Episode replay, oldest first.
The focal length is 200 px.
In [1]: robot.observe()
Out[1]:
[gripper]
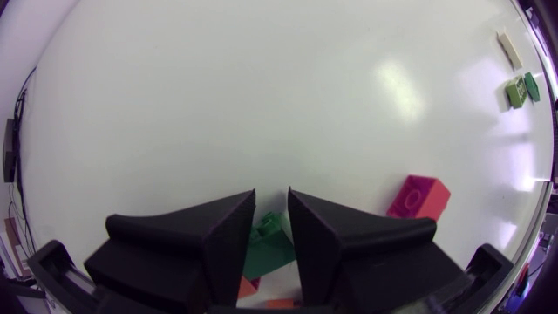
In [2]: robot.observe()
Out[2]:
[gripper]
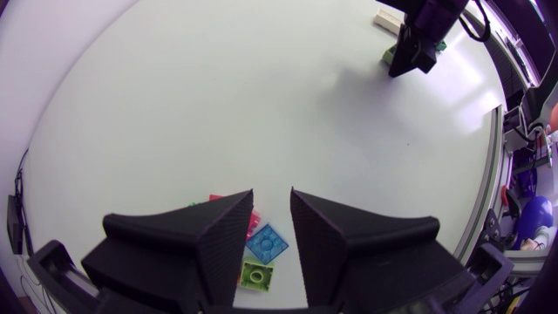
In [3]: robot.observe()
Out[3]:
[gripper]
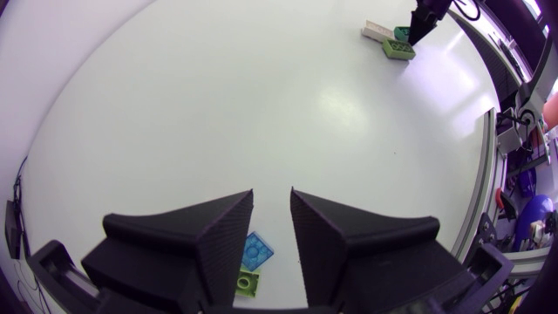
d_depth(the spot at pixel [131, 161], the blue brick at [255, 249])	5.0 cm
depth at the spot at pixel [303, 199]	8.6 cm
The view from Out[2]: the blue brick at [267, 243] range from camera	17.9 cm
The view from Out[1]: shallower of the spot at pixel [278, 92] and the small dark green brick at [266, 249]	the small dark green brick at [266, 249]
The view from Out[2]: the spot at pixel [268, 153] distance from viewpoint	22.1 cm
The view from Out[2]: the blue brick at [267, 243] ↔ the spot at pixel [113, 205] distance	22.1 cm
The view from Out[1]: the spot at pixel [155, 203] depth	12.5 cm
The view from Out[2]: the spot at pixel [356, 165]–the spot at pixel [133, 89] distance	34.0 cm
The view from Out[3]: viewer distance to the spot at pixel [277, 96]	26.1 cm
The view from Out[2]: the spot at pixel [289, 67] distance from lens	25.3 cm
